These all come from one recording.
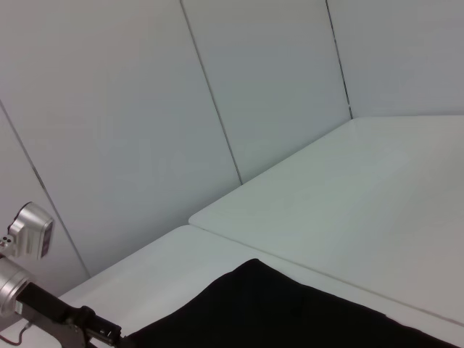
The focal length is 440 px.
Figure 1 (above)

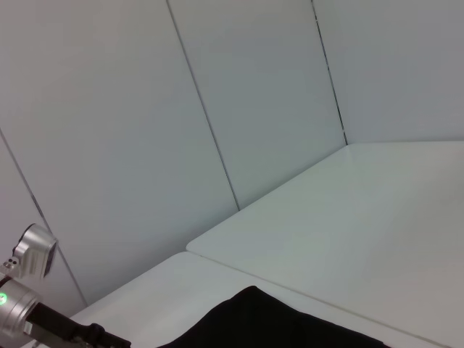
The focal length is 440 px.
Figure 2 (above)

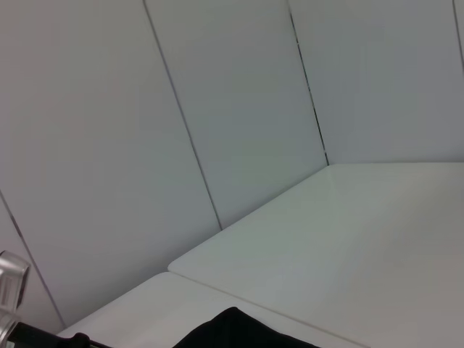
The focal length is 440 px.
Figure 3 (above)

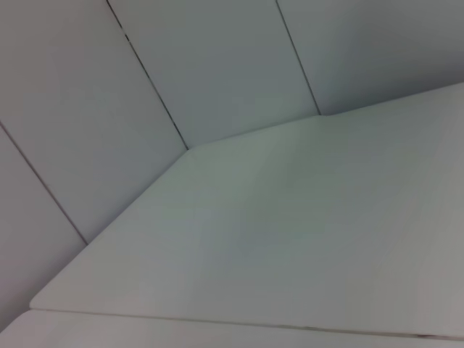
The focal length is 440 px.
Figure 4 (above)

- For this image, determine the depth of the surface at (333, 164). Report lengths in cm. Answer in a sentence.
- The camera sees the surface at (333, 164) at a depth of 73.9 centimeters.
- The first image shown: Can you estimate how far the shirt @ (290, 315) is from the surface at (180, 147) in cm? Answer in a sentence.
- A straight line from the surface at (180, 147) to the shirt @ (290, 315) would be 50.0 centimeters long.
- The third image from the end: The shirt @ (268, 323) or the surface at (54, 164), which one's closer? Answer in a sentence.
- Of the surface at (54, 164) and the shirt @ (268, 323), nearest the camera position is the shirt @ (268, 323).
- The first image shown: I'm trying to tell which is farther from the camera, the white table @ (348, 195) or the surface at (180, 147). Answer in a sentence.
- Comparing the surface at (180, 147) and the white table @ (348, 195), the more distant object is the surface at (180, 147).
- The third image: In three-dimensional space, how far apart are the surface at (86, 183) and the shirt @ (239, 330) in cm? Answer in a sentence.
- The Euclidean distance from the surface at (86, 183) to the shirt @ (239, 330) measures 43.4 centimeters.
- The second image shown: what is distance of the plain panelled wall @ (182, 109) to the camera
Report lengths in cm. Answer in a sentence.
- The estimated depth of the plain panelled wall @ (182, 109) from the camera is 93.9 centimeters.
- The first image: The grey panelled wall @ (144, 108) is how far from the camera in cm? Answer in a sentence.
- The camera sees the grey panelled wall @ (144, 108) at a depth of 88.7 centimeters.
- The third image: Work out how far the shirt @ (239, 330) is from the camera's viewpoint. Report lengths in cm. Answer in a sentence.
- Relative to the camera, the shirt @ (239, 330) sits at a depth of 62.1 centimeters.
